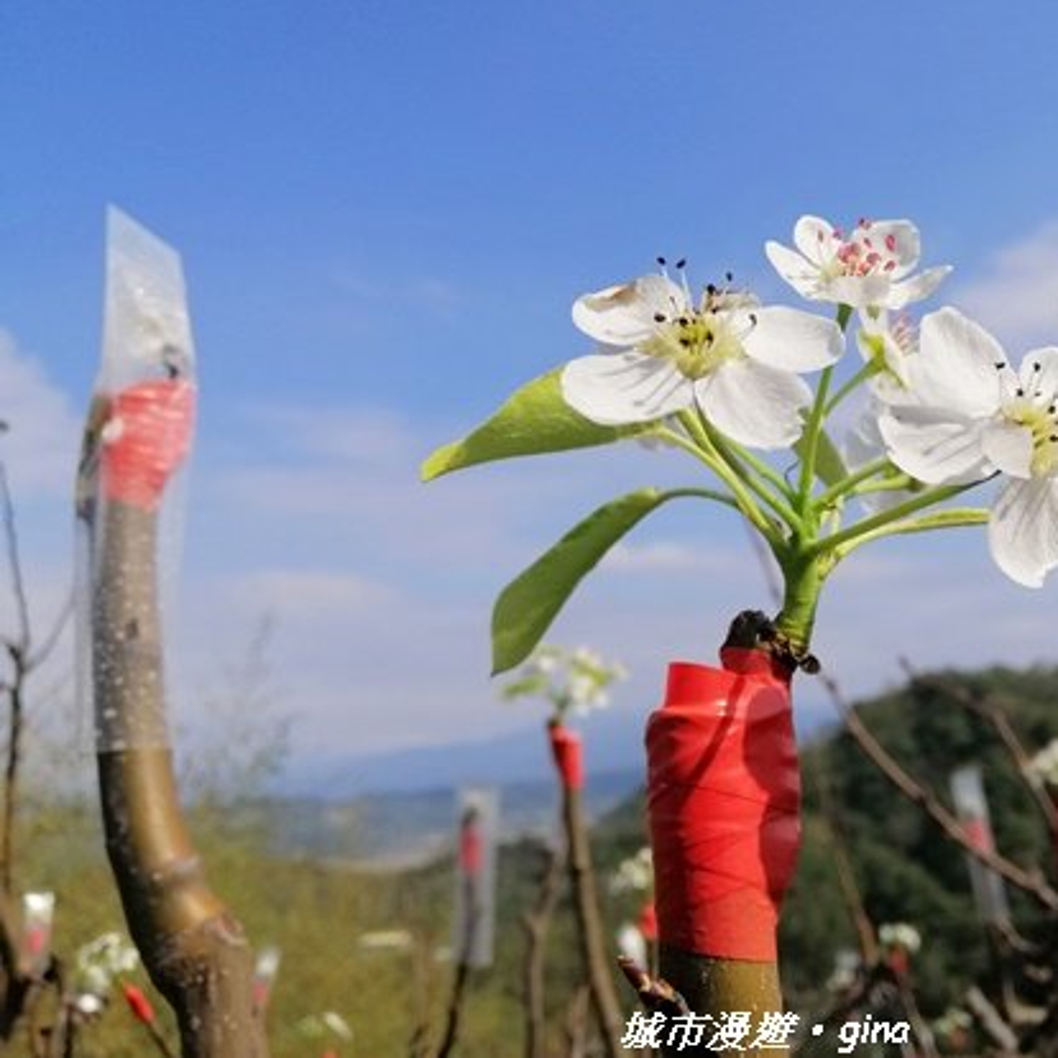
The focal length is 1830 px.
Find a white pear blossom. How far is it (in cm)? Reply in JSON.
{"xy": [698, 359], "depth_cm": 25.5}
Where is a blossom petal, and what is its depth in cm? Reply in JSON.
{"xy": [624, 387], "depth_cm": 25.1}
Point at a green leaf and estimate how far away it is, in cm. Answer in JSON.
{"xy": [527, 430], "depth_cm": 25.2}
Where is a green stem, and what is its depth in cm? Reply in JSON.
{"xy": [819, 420], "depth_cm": 25.2}
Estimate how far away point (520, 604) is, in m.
0.257
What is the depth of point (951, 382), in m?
0.247
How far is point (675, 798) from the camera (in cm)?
23.5
